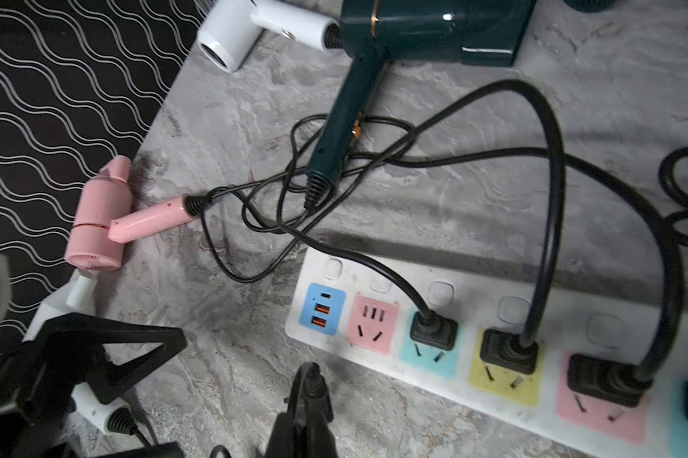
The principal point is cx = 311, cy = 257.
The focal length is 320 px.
Q: Along the camera axes (x right, y down, z forward), how far is the white power strip from the camera in each direction? Give signed values in m.
A: (0.036, 0.040, 0.241)
Q: From the gripper camera's point of view, where exactly is the dark green blow dryer? Please answer with x, y, z in m using the axes x right, y down, z forward.
A: (0.104, -0.185, 0.268)
Q: What is the position of the plug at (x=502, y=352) expressed in the camera frame? Axes: x right, y down, z forward. Answer in m.
A: (0.115, 0.054, 0.180)
